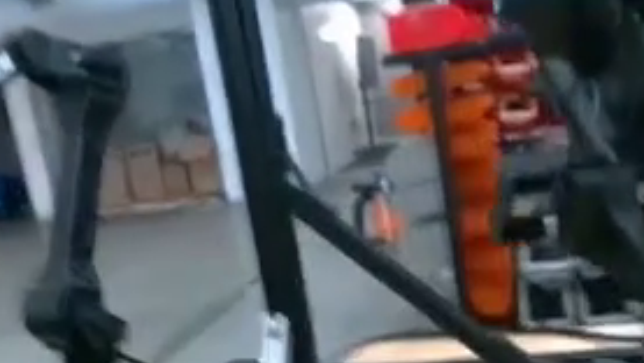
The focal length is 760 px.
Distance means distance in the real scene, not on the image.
Q1. How far is the point at (410, 252) away from the point at (554, 271)?
A1. The actual distance between the point at (410, 252) and the point at (554, 271) is close to 0.57m.

Q2. Checking: how far is the point at (175, 250) from my camera right now?
A2. In camera coordinates, the point at (175, 250) has a depth of 5.25m.

Q3. Which of the point at (410, 252) and the point at (396, 357) is the camera farther from?
A3. From the camera's viewpoint, the farther of the point at (410, 252) and the point at (396, 357) is the point at (410, 252).

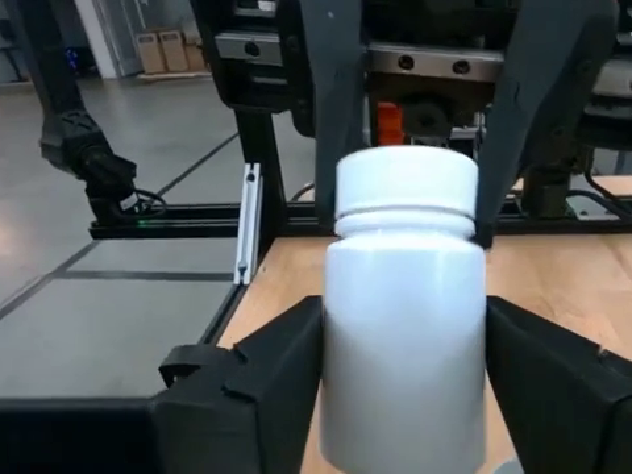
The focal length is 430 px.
Q4. How far is the point at (65, 256) away from the point at (26, 104)?
A4. The actual distance between the point at (65, 256) and the point at (26, 104) is close to 3.91m.

Q5. Checking: how far is the point at (90, 306) from my camera right now?
A5. In camera coordinates, the point at (90, 306) has a depth of 1.95m.

Q6. Which of the point at (26, 104) and the point at (337, 437) is the camera farther from?
A6. From the camera's viewpoint, the farther of the point at (26, 104) and the point at (337, 437) is the point at (26, 104).

